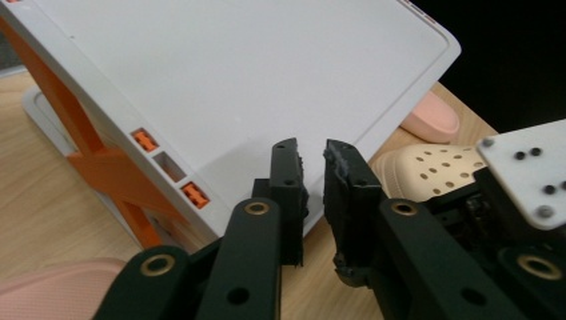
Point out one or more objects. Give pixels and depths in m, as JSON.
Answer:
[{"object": "top shelf", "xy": [267, 66], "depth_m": 0.143}]

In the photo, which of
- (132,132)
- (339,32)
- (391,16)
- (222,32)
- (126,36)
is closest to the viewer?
(132,132)

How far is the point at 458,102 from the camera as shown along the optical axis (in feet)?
1.692

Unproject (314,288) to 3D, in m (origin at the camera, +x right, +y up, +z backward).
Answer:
(0.029, -0.118, -0.265)

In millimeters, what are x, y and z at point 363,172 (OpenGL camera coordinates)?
(23, -4, -81)

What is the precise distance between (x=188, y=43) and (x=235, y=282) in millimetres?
117

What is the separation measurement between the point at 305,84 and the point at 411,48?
0.337 ft

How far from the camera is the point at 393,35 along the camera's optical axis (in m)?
0.200

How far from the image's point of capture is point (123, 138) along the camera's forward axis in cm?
10.0

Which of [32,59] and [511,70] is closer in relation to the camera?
[32,59]

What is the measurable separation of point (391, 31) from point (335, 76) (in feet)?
0.266

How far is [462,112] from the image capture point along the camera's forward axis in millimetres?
504

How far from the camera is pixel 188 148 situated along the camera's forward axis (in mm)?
106

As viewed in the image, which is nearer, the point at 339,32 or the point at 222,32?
the point at 222,32

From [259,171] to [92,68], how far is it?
73 mm

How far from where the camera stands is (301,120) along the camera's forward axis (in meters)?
0.132

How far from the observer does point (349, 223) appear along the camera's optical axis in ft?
0.264

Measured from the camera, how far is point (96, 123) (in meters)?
0.144
